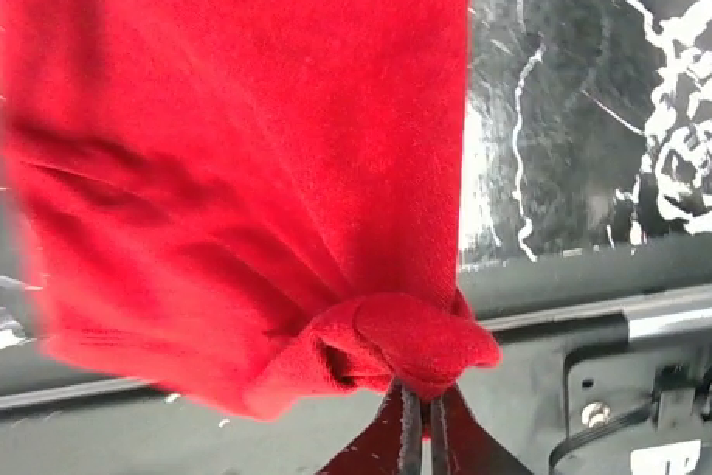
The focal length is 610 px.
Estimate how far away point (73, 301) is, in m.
0.25
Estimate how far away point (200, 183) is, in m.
0.23
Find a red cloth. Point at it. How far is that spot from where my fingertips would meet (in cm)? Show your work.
Where the fingertips would meet: at (427, 390), depth ~ 14.9 cm
Red cloth: at (227, 129), depth ~ 21.9 cm
Ahead = object depth - fingertip depth = 21.9 - 14.9 = 7.0 cm
Right of the fingertips ~ -7.3 cm
Down from the fingertips ~ -8.5 cm
Distance = sqrt(ahead**2 + right**2 + down**2) = sqrt(7.0**2 + (-7.3)**2 + (-8.5)**2) = 13.2 cm
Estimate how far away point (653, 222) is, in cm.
26.4
